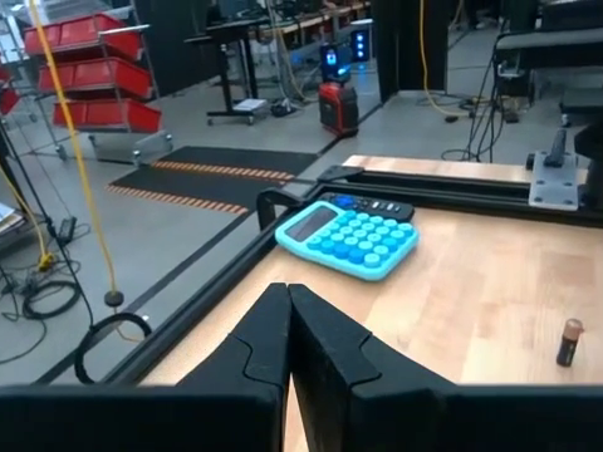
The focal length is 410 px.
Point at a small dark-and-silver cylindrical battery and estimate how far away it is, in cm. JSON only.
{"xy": [574, 328], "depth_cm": 30.7}
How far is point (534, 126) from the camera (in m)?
3.166
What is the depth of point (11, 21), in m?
3.837
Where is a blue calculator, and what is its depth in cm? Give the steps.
Pixel: (359, 244)
Edges: (282, 224), (405, 256)
Apparent span = sqrt((405 - 282)**2 + (256 - 224)**2) = 127 px
Physical span ~ 16.1 cm
Depth = focal length * physical span / apparent span = 410 * 16.1 / 127 = 52.0 cm
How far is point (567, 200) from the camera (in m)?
0.496
